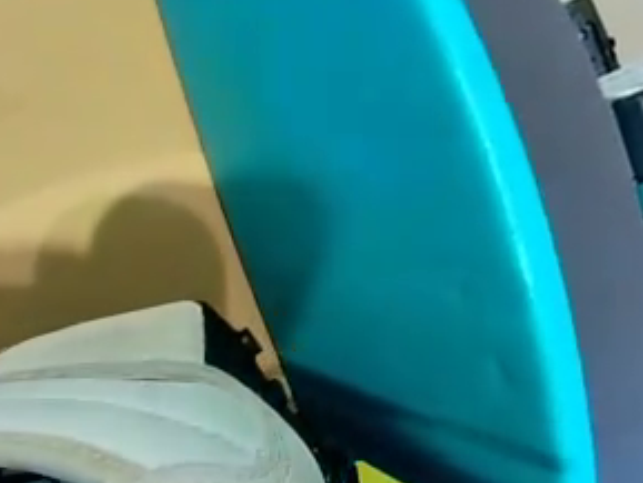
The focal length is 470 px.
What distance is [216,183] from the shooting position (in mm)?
181

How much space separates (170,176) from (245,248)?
0.042m

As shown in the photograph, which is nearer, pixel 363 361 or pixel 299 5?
pixel 299 5

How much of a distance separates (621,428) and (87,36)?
0.410 m

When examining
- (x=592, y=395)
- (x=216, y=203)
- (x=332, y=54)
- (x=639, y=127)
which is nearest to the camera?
(x=332, y=54)

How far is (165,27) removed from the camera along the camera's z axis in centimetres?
18.1

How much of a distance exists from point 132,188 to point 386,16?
13.2 centimetres

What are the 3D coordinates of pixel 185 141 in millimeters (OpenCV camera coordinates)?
(-55, -41, 182)

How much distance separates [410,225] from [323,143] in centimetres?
3.0

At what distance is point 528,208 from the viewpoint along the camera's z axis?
0.064 m

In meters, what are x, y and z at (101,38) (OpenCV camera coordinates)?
(-0.093, -0.089, 0.171)

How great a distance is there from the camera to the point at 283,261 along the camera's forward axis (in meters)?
0.145

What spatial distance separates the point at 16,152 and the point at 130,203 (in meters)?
0.053

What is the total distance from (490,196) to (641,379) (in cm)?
34.4

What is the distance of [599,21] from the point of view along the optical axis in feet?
5.330

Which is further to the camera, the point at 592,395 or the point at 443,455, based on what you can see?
the point at 592,395

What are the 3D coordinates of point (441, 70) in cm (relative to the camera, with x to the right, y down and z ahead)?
(1.7, -2.5, 6.4)

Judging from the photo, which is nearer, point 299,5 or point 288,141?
point 299,5

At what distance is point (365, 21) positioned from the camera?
74mm

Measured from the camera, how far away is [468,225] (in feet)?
0.231

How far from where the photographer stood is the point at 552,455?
2.61 inches

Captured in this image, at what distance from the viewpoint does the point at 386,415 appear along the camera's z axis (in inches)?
4.61

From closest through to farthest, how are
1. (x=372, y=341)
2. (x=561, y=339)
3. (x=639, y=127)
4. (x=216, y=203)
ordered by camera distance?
(x=561, y=339) < (x=372, y=341) < (x=216, y=203) < (x=639, y=127)
